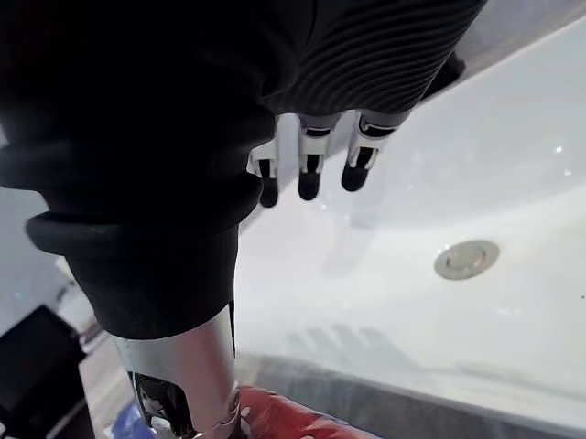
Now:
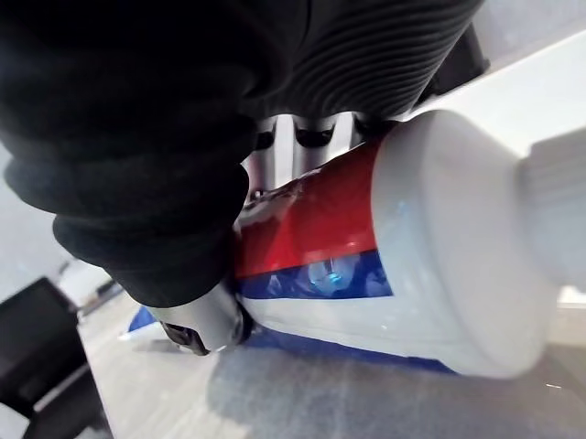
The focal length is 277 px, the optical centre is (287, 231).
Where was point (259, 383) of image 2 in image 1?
out of view
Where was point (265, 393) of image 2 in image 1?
out of view
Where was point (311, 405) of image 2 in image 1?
out of view
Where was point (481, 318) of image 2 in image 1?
out of view
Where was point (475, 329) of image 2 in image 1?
out of view
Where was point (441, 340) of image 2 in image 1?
out of view
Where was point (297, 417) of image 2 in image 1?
out of view
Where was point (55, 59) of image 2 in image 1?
on the gripper
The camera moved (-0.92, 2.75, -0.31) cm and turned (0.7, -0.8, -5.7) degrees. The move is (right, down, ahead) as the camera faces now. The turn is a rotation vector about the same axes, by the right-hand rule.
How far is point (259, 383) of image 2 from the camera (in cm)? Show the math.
Match in image 1: out of view, so can't triangulate
Depth ~ 10.0 cm
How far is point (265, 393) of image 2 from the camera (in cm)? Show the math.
Match in image 1: out of view, so can't triangulate
Depth ~ 9.4 cm
